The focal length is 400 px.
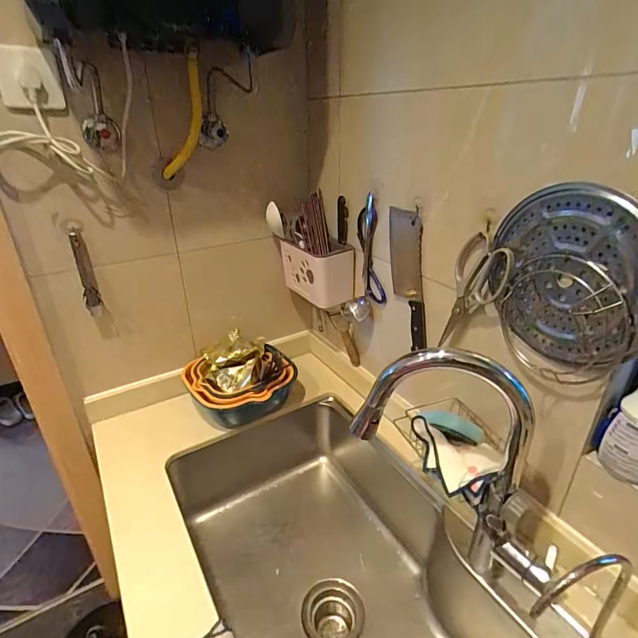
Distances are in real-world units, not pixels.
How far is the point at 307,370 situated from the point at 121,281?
520 mm

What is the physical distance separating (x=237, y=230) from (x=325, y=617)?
870 millimetres

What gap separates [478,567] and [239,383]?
1.856 ft

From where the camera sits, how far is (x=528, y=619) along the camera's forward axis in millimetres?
582

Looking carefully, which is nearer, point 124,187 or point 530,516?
point 530,516

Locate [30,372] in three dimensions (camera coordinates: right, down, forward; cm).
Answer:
(-60.6, 11.2, 84.4)

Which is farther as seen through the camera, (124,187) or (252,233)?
(252,233)

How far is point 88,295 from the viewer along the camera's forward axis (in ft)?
2.673

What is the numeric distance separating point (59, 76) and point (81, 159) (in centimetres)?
12.9

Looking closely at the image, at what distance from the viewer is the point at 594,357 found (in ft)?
1.635

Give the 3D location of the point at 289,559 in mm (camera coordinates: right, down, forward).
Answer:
(-64, 517, 864)

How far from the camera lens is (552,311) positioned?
545 millimetres

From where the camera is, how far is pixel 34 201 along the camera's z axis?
73.5 centimetres

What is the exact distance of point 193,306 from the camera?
1.142m

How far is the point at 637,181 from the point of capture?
3.097 feet

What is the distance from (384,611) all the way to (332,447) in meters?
0.378

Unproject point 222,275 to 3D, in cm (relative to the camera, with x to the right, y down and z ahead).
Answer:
(-26.6, -11.9, 110.2)

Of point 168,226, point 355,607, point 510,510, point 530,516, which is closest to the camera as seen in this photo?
point 510,510

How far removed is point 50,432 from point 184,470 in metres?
0.306

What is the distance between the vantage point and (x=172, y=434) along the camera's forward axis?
3.217 feet

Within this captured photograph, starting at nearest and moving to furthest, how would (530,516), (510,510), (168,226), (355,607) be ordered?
(510,510) < (530,516) < (355,607) < (168,226)

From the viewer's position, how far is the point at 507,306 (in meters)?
0.603

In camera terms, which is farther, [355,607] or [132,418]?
[132,418]
